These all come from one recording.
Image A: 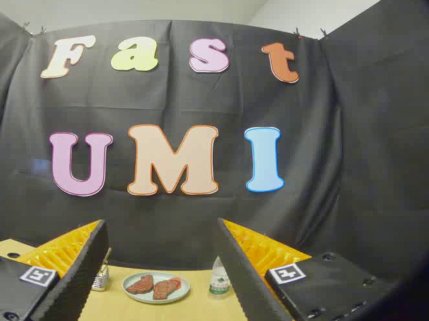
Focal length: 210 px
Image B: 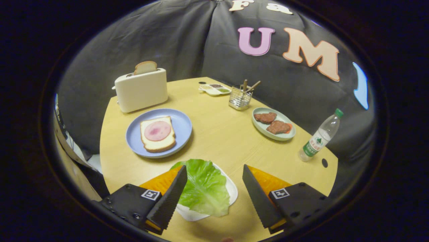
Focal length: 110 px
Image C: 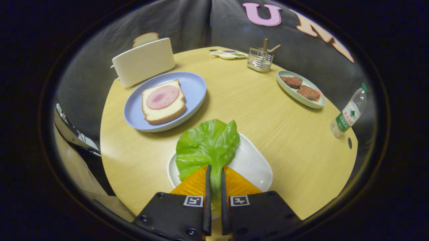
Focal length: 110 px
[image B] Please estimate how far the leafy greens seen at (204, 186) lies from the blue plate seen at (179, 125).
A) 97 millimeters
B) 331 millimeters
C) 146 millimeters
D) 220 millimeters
D

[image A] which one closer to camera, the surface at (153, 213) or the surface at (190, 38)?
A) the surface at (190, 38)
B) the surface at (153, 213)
B

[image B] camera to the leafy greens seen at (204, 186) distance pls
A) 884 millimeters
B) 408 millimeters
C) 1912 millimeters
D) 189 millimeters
D

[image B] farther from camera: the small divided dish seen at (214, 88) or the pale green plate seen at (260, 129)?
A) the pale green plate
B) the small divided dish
B

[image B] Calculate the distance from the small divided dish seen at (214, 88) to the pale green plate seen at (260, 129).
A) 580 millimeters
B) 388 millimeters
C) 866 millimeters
B

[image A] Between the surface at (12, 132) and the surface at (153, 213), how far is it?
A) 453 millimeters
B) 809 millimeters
B

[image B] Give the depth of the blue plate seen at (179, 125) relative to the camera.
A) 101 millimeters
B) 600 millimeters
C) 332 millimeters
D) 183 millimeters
C

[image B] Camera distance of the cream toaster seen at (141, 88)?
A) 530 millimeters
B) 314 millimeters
B

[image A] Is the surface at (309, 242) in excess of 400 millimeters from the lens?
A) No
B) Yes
B

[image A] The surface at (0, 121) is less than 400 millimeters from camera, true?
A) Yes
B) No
B

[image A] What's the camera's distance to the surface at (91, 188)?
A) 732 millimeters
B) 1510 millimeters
A

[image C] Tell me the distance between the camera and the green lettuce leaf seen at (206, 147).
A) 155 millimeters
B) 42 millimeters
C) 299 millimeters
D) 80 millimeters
A

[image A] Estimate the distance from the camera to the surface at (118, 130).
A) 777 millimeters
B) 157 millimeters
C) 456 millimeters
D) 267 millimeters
A

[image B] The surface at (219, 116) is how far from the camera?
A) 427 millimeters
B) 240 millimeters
A

